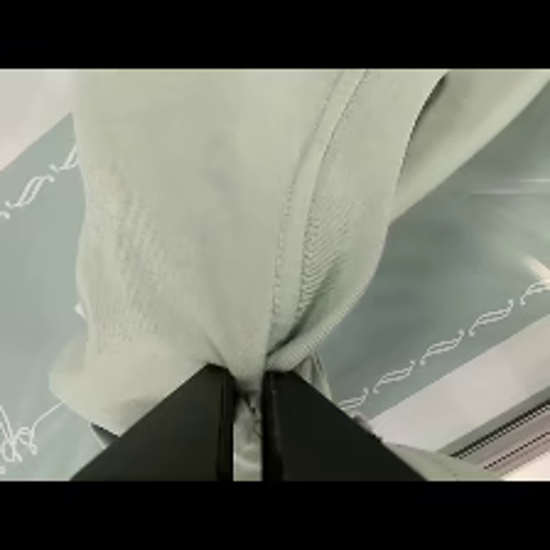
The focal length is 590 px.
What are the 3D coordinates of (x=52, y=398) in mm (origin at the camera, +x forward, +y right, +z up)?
(385, -132, -75)

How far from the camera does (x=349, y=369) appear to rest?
382 mm

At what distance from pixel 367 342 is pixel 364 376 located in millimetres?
24

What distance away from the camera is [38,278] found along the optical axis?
35.7cm

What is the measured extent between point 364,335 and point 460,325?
0.061 m

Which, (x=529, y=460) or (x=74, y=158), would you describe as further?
(x=529, y=460)

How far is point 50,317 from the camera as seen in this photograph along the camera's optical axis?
1.198ft

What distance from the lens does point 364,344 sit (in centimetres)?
37.6

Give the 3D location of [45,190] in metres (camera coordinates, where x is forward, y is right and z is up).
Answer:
(0.339, -0.121, 0.054)

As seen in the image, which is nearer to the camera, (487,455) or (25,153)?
(25,153)

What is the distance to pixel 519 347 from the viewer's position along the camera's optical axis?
37.8cm

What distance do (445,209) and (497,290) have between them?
63mm

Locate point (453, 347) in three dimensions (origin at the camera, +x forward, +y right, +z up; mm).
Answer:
(377, 126, -40)

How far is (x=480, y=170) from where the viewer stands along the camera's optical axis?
1.115ft

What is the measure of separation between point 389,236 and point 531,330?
114 millimetres

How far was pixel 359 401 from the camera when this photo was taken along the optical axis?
0.389 meters

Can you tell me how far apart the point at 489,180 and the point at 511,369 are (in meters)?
0.127

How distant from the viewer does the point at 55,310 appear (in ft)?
1.193

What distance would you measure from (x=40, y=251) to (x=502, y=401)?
1.013 ft

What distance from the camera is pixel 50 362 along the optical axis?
1.231 feet
